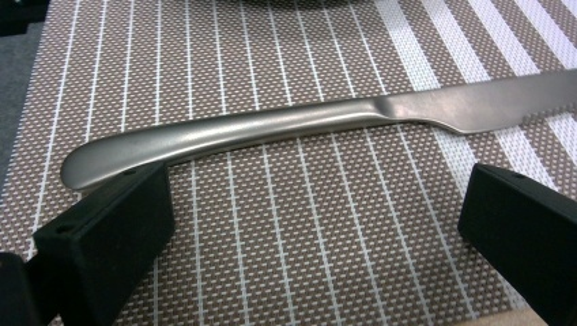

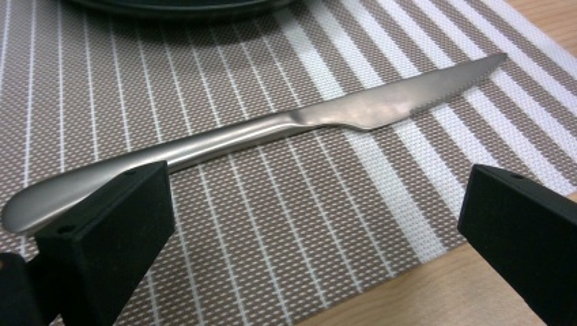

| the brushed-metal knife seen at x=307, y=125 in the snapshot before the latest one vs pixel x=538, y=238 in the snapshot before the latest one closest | pixel x=538, y=238 in the snapshot before the latest one |
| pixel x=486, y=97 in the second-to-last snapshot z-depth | 11 centimetres |
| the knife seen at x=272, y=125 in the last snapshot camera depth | 13 centimetres |
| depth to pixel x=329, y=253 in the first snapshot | 9 centimetres |
